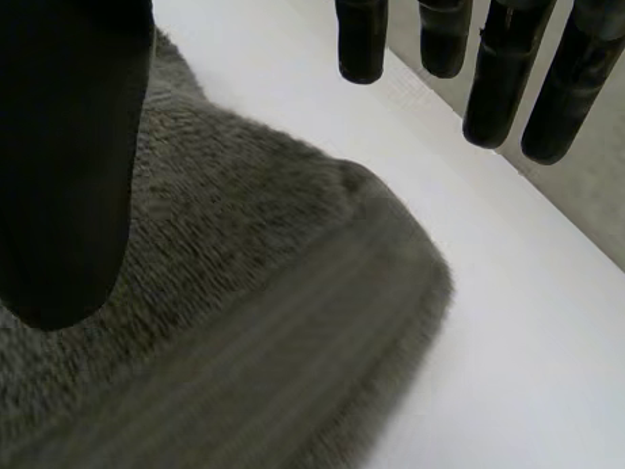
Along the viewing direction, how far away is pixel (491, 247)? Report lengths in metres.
About 0.481m.

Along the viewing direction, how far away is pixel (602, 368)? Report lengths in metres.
About 0.427m.

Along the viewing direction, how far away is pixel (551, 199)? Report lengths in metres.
About 0.599m.

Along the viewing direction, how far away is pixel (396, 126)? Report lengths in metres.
About 0.567m.

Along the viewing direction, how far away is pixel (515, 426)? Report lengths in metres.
About 0.355m.

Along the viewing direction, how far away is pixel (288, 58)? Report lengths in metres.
About 0.574m.

